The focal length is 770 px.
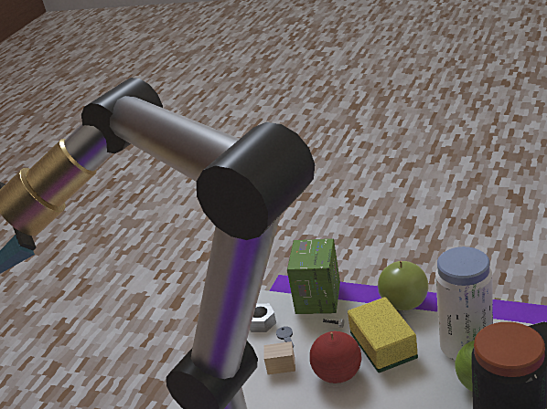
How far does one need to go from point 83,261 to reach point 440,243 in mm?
1109

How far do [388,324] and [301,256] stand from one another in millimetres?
162

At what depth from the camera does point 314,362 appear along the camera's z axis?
3.119 feet

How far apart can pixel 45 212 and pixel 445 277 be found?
47.0cm

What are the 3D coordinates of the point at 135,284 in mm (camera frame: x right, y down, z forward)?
(-410, 238, 2295)

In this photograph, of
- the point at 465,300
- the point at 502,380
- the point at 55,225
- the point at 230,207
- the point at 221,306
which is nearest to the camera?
the point at 230,207

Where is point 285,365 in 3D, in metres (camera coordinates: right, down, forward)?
(0.016, 0.209, 0.995)

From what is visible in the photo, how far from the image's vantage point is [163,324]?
2.12m

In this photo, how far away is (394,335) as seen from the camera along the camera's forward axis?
0.97 m

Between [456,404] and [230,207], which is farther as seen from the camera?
[456,404]

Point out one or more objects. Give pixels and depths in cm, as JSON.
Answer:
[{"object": "block", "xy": [279, 358], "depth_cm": 98.8}, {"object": "jar", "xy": [463, 297], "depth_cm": 90.2}, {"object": "nut", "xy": [262, 318], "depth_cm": 106.9}, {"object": "sponge", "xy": [382, 334], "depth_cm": 97.3}]

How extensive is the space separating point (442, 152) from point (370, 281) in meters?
0.74

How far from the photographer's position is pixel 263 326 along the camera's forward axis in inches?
42.06

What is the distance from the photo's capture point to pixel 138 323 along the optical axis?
2.14 meters

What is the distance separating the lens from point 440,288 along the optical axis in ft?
3.02

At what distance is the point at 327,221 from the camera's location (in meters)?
2.41

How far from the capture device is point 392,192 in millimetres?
2495

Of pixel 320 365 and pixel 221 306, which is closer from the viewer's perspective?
pixel 221 306
